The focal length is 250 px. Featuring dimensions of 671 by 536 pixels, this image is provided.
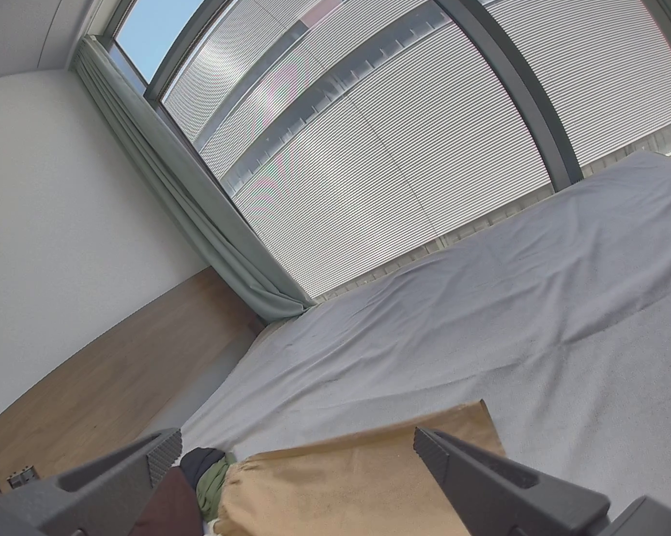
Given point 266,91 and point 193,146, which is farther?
point 193,146

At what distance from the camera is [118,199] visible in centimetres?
102.7

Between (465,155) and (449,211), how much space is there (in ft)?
0.788

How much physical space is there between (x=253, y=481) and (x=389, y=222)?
3.447 ft

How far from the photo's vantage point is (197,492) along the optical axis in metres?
0.340

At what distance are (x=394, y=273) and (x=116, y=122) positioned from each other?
5.832 ft

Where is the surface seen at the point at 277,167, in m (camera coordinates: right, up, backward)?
(-0.271, 0.494, -1.177)

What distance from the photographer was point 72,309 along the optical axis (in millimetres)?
654

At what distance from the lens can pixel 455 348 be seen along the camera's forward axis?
17.52 inches

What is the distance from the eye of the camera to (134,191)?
1128mm

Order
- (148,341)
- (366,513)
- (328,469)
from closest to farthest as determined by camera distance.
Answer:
1. (366,513)
2. (328,469)
3. (148,341)

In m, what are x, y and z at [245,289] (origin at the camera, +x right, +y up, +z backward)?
(-0.457, -0.104, -1.221)

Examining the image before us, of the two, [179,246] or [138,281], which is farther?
[179,246]

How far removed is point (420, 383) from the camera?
0.411 m

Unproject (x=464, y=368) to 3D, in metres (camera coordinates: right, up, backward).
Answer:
(0.222, -0.161, -0.385)

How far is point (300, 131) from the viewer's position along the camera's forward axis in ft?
3.558

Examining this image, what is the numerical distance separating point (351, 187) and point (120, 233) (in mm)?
1129

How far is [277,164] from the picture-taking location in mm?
1172

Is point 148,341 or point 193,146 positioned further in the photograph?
point 193,146

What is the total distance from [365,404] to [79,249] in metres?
1.279

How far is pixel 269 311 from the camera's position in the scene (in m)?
1.247

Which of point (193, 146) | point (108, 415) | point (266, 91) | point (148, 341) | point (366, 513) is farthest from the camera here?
point (193, 146)

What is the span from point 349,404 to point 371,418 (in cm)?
7.4
